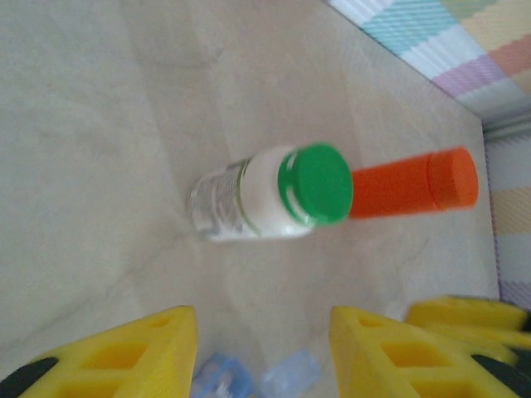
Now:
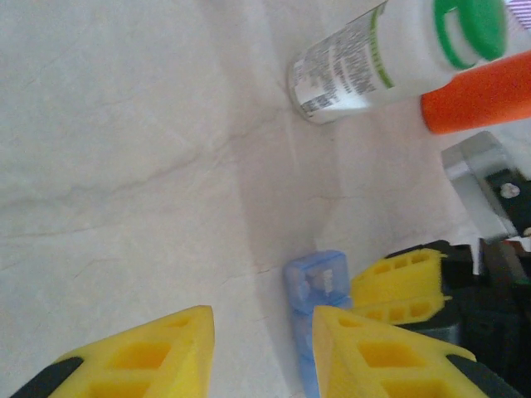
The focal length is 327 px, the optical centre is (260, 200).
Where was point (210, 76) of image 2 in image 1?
[102, 221]
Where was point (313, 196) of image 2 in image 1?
[217, 311]
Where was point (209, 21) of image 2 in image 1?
[102, 169]
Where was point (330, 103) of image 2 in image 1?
[219, 235]
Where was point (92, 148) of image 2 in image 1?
out of view
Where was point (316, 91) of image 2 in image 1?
[206, 224]
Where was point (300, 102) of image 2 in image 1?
[197, 228]
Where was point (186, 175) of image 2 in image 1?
[75, 321]
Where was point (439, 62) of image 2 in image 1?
[290, 223]
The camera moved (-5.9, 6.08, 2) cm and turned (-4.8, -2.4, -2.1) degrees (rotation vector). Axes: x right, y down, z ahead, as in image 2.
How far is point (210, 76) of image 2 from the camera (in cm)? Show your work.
Match in image 1: (102, 221)
Lens distortion: small
Corrected for the turn = (102, 221) rotated by (4.8, 2.4, 2.1) degrees = (119, 188)
Disparity in y = 188 - 76 = 112 px
Pixels from centre = 188 - 200 = -12 px
Depth = (focal length * move down - pixels from centre * move ahead) / disparity = (327 * 6.08 - (-12) * 2) / 112 = (1988.16 - (-24)) / 112 = 2012.16 / 112 = 18.0 cm
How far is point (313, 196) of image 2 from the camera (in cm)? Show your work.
Match in image 1: (217, 311)
Lens distortion: small
Corrected for the turn = (217, 311) rotated by (4.8, 2.4, 2.1) degrees = (228, 279)
Disparity in x = 228 - 313 = -85 px
Pixels from centre = 228 - 260 = -32 px
Depth = (focal length * move right - pixels from centre * move ahead) / disparity = (327 * (-5.9) - (-32) * 2) / (-85) = (-1929.3 - (-64)) / (-85) = -1865.3 / (-85) = 21.9 cm
